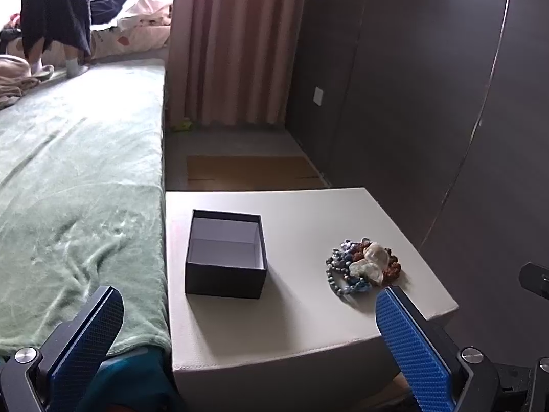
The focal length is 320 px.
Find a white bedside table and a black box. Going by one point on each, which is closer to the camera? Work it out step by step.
White bedside table: at (296, 329), depth ≈ 37.6 cm
Black box: at (226, 253), depth ≈ 41.6 cm
Depths: 37.6 < 41.6
Answer: white bedside table
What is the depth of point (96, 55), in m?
1.632
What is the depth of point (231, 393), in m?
0.371
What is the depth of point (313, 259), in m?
0.493
